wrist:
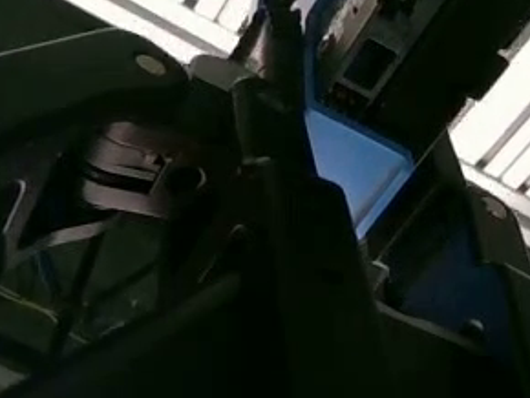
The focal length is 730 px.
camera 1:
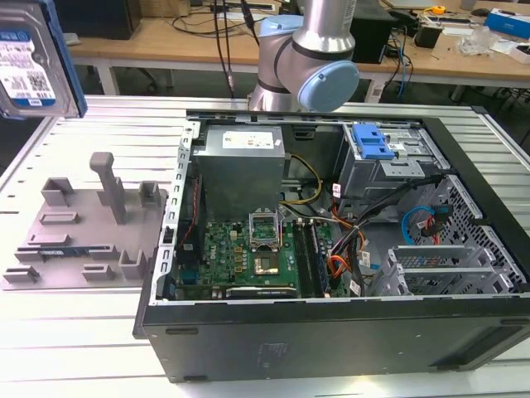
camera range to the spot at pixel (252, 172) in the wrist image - 9.3 cm
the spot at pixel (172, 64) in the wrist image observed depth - 10.9 cm
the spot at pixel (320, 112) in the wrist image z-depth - 11.3 cm
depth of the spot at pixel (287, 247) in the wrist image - 8.2 cm
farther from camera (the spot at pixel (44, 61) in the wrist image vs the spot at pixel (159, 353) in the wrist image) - The spot at pixel (44, 61) in the wrist image
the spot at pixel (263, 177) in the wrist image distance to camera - 9.1 cm
